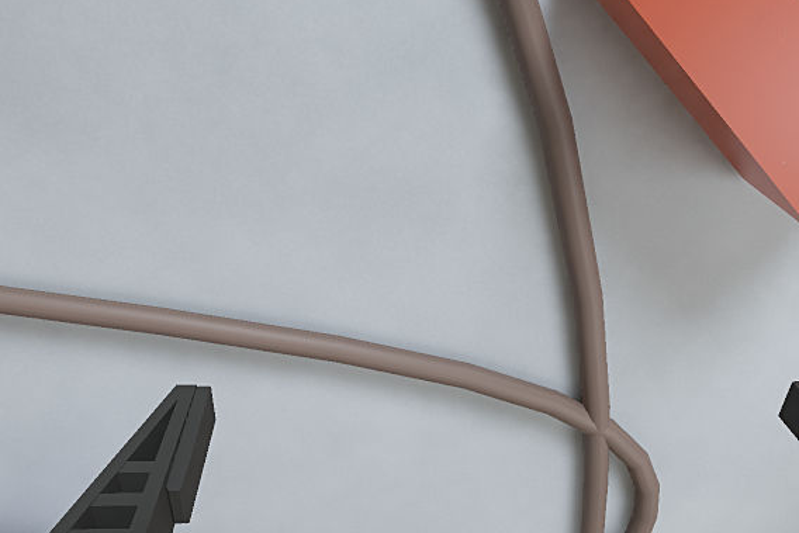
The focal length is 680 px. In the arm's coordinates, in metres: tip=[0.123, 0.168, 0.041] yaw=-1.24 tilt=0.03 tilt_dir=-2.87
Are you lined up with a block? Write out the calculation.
Block: pixel (725, 66)
Spot straight below the gripper: (450, 229)
Offset right in the picture ≈ 0.039 m
Offset up in the picture ≈ 0.044 m
Picture right, in the arm's axes = (cos(yaw), sin(yaw)) = (cos(-1.24), sin(-1.24)) = (0.325, -0.946)
Picture up, in the arm's axes = (-sin(yaw), cos(yaw)) = (0.946, 0.325)
Move = offset right × picture right + offset up × picture up = 0.039 × (0.325, -0.946) + 0.044 × (0.946, 0.325) = (0.054, -0.023) m
Target = tip + move = (0.123, 0.168) + (0.054, -0.023) = (0.177, 0.145) m
Distance to move = √(0.054² + (-0.023)²) = 0.059 m
Lined up (within 0.02 m)? 0.059 ≥ 0.02, so no
